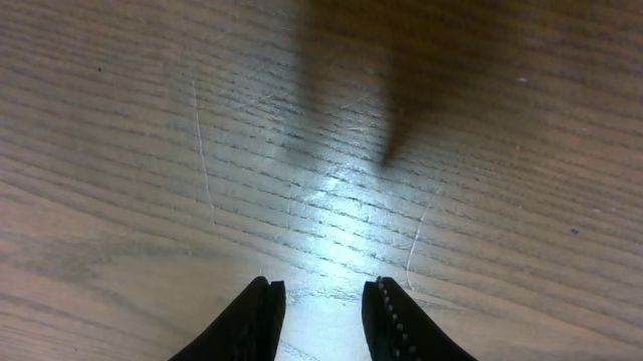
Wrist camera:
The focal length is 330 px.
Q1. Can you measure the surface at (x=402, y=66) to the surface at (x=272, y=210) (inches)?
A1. distance from the surface at (x=402, y=66) to the surface at (x=272, y=210) is roughly 2.8 in

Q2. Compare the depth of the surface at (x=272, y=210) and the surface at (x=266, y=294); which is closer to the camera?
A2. From the camera's viewpoint, the closer of the surface at (x=272, y=210) and the surface at (x=266, y=294) is the surface at (x=266, y=294).

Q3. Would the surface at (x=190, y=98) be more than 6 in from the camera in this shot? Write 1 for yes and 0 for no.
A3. 0

